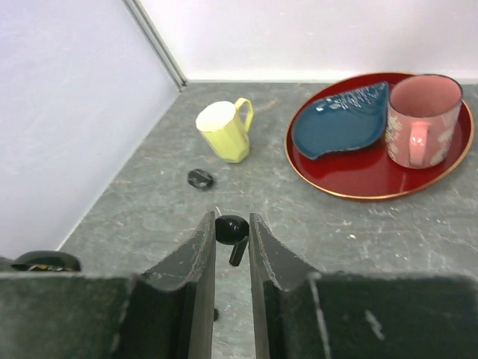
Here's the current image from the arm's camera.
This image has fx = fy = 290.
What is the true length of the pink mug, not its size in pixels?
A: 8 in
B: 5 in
B: 5 in
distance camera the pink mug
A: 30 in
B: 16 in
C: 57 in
B: 16 in
